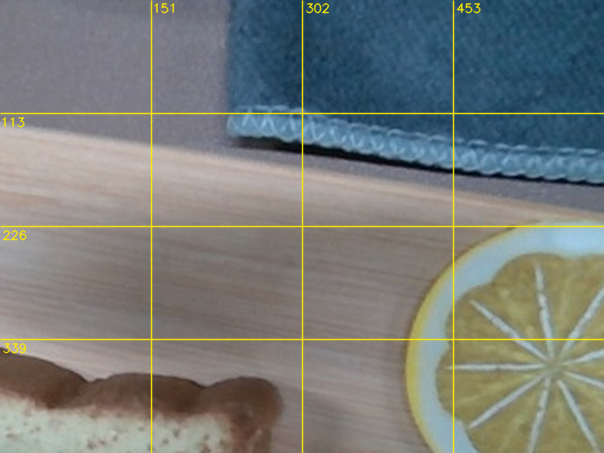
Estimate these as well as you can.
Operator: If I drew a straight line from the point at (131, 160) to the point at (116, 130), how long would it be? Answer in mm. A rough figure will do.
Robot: Approx. 14 mm
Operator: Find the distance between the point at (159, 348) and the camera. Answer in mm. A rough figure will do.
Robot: Approx. 161 mm
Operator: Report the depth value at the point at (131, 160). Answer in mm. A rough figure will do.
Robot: Approx. 160 mm
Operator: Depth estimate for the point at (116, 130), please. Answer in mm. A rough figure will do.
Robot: Approx. 170 mm
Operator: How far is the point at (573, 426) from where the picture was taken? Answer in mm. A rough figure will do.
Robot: Approx. 153 mm
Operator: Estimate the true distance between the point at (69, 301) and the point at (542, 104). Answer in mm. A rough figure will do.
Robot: Approx. 106 mm
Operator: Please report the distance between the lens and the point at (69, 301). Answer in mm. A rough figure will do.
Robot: Approx. 162 mm
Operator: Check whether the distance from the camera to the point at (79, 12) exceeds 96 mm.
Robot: Yes
